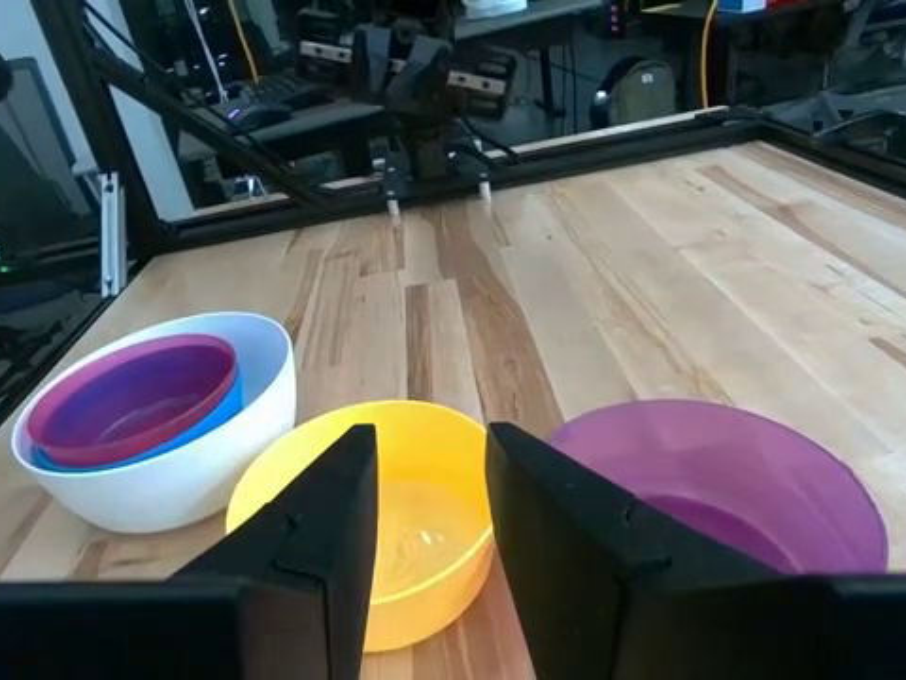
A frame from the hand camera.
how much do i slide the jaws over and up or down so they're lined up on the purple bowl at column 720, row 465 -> It needs 13.6 centimetres to the right and 8.6 centimetres down.
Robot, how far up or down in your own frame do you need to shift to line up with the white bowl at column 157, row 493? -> Jog 11.7 centimetres down.
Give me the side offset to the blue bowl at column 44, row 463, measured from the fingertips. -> Around 17.7 centimetres to the left.
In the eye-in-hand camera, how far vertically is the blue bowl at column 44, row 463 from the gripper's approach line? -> Just 10.7 centimetres down.
